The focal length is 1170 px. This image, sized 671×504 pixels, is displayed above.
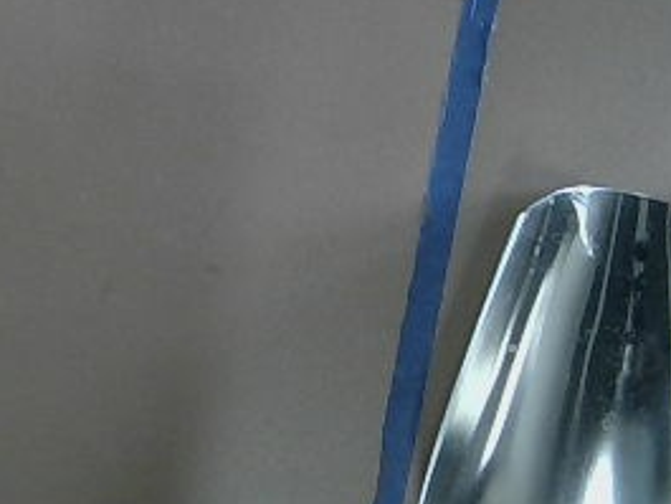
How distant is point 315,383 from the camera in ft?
1.157

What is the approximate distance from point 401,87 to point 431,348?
0.254 feet

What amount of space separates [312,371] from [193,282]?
0.144ft

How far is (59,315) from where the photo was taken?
0.349 meters

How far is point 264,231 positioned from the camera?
0.349 metres

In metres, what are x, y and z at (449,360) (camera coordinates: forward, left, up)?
(0.353, -0.033, -0.032)

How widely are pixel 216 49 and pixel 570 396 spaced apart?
0.141m

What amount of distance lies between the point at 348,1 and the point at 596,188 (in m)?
0.090

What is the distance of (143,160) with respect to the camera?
346mm

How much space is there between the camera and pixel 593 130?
349 mm

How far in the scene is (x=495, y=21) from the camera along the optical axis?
1.134 ft

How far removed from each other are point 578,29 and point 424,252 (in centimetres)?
7.9

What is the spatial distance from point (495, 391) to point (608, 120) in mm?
86

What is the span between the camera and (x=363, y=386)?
0.353 metres

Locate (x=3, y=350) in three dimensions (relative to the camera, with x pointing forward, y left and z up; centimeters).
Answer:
(34.9, 10.0, -3.0)

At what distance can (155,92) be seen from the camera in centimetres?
34.4

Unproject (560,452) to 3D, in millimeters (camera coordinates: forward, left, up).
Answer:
(335, -61, -55)

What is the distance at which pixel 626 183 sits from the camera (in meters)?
0.351
